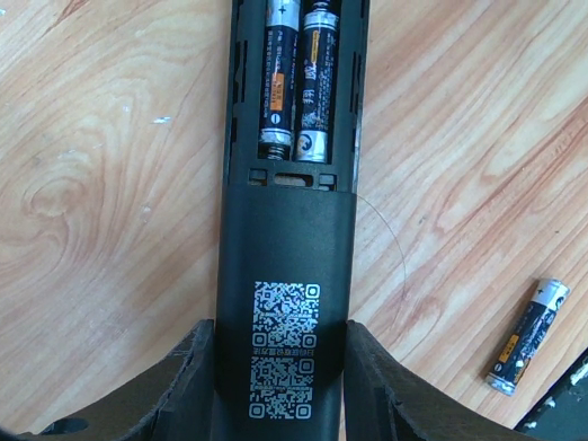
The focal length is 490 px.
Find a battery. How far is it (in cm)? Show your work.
Position in the image: (519, 350)
Edges: (497, 390), (558, 279)
Span in pixels = √((558 - 497)² + (390 - 279)²) = 127 px
Physical span ≈ 4.3 cm
Distance = focal length × physical span / span in pixels = 490 × 4.3 / 127 = 16.6 cm
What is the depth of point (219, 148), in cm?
14.8
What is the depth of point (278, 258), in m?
0.135
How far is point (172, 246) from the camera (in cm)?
14.9
